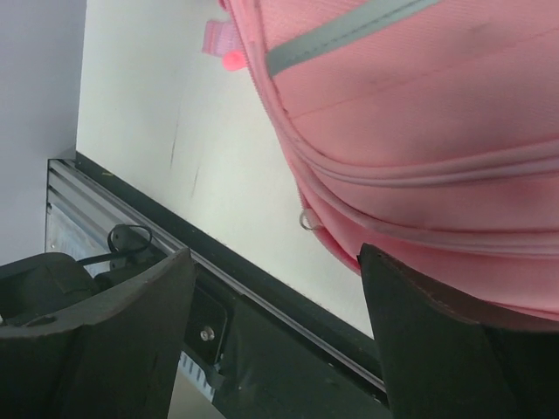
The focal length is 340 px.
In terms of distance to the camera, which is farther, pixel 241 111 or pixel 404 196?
pixel 241 111

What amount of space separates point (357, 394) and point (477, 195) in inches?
7.21

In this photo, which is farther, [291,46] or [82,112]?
[82,112]

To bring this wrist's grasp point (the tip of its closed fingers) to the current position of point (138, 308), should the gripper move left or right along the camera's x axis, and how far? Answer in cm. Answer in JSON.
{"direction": "left", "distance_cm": 3.5}

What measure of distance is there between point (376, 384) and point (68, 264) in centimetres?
27.3

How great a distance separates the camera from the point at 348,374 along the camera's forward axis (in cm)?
25.2

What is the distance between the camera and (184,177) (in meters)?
0.340

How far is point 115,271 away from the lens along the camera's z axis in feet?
1.079

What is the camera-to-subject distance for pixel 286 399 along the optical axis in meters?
0.283

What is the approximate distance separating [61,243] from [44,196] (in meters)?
0.087

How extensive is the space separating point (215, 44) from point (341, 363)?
286 mm

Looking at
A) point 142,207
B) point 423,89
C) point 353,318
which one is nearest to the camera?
point 423,89

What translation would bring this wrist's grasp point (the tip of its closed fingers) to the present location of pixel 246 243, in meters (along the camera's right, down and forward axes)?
(-0.025, 0.012, 0.149)

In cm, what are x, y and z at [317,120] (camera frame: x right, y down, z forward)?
(2.0, -4.2, 16.0)

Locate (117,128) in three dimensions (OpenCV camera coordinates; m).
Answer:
(-0.190, -0.096, 0.404)

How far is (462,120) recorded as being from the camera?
0.128 m

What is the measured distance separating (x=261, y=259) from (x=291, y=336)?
6.8 cm

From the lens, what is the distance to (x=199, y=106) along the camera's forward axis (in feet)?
1.041

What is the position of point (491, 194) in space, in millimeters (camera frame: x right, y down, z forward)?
(85, -6, 131)

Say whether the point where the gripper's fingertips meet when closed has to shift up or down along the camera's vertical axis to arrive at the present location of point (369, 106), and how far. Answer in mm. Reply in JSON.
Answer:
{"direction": "up", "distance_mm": 62}

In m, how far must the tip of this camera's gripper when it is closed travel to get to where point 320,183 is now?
0.048

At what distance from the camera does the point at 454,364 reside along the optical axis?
2.72 inches

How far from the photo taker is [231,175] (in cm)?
30.2

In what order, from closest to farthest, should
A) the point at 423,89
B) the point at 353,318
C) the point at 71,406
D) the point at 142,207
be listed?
the point at 71,406
the point at 423,89
the point at 353,318
the point at 142,207

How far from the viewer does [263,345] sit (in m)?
0.293
